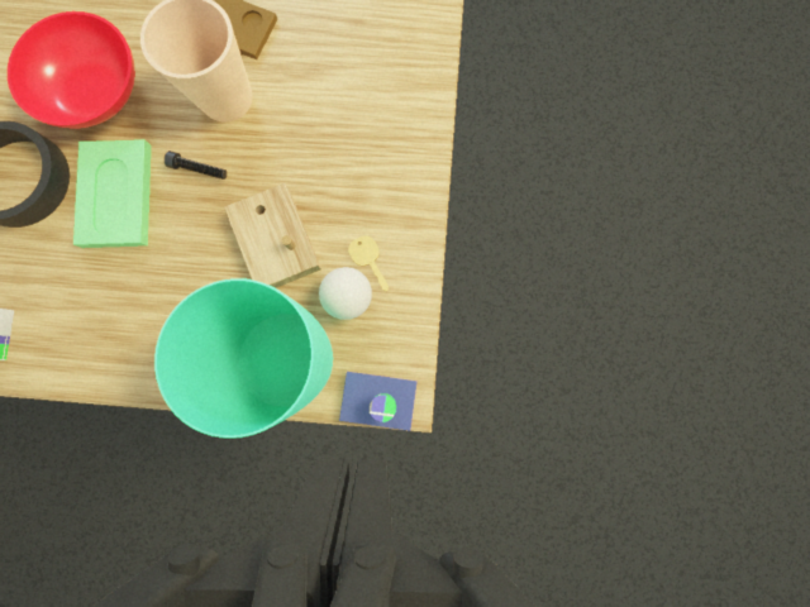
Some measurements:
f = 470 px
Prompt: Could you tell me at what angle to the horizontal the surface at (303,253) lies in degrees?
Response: Around 1 degree

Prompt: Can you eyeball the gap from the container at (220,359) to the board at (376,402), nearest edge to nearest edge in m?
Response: Around 0.013 m

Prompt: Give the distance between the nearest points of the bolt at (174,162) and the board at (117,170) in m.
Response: Around 0.018 m

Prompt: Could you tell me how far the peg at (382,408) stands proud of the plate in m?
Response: Around 0.024 m

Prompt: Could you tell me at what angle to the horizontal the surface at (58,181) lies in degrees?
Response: Around 90 degrees

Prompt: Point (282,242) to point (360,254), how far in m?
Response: Around 0.071 m

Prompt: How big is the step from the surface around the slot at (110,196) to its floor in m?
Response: Around 0.003 m

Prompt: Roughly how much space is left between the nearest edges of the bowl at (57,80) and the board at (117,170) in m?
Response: Around 0.012 m

